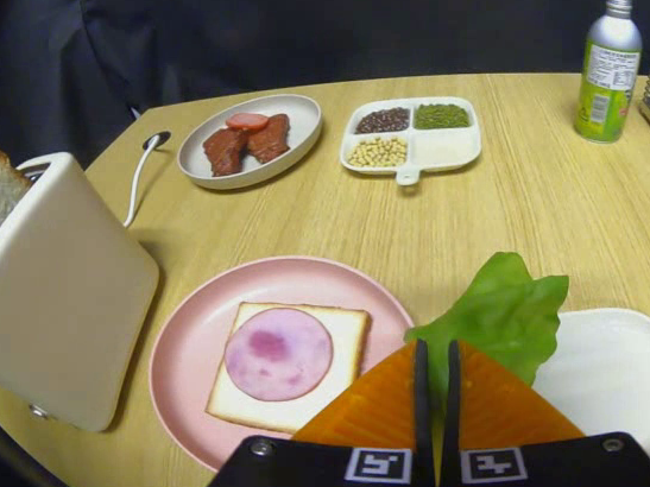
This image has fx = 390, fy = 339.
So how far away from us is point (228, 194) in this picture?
0.452 metres.
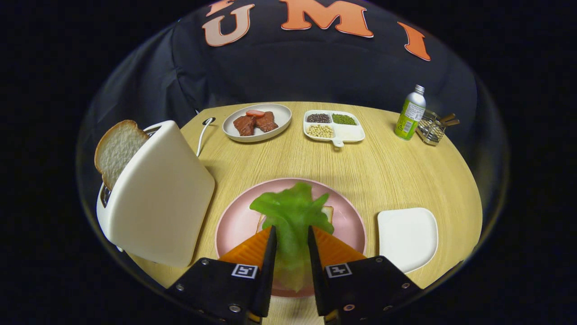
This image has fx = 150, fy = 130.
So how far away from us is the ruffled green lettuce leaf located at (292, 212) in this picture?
0.163 metres.
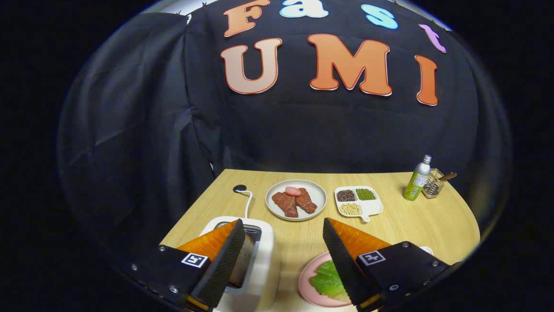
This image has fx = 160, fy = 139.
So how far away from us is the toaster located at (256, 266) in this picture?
0.149 metres.
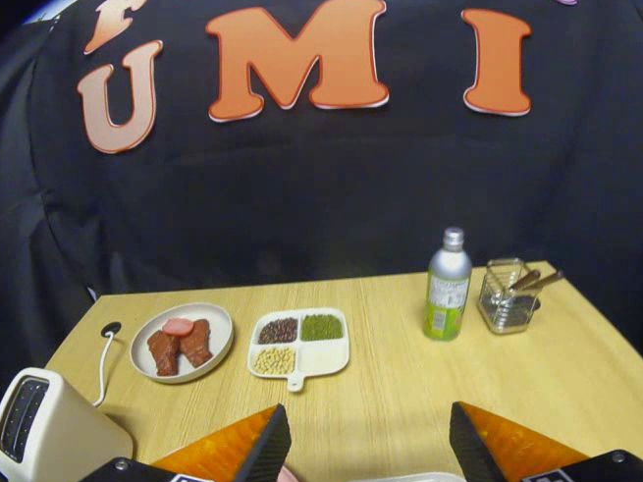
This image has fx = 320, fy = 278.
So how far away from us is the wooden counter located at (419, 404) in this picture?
0.347 metres.
